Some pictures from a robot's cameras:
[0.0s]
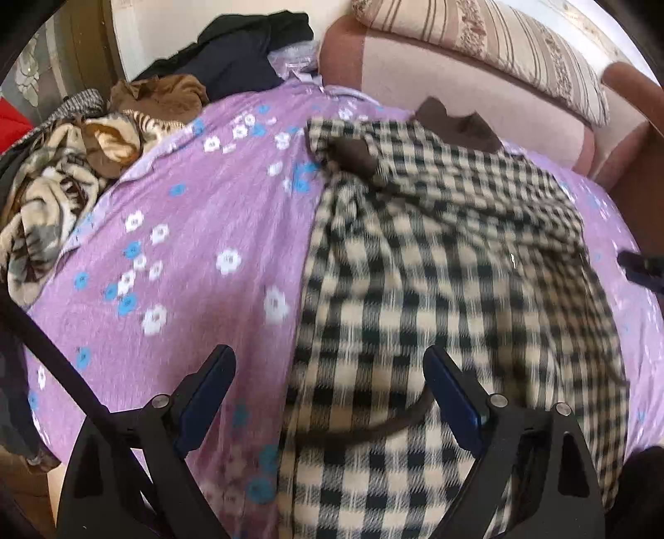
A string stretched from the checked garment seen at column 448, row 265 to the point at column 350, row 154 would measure 13.3 cm.
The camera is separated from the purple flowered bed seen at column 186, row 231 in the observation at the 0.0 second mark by 22.0 cm.
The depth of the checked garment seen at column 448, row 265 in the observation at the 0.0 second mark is 18.7 cm.
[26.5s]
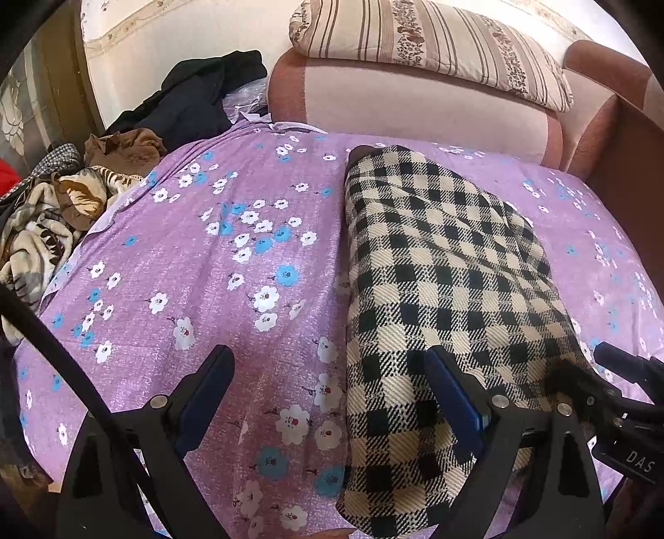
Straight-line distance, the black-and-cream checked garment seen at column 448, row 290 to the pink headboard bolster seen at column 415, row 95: 50.0 cm.
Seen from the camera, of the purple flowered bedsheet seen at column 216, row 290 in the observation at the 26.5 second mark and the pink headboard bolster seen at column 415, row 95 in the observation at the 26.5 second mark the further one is the pink headboard bolster.
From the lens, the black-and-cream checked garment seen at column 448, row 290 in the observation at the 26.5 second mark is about 14.9 cm away.
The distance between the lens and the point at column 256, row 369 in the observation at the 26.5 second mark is 17.7 cm.
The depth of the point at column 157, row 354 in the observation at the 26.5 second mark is 17.1 cm.
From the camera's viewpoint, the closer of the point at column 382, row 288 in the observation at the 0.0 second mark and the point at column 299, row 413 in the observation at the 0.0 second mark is the point at column 299, row 413 in the observation at the 0.0 second mark.
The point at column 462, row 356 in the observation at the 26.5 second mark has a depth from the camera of 13.6 cm.
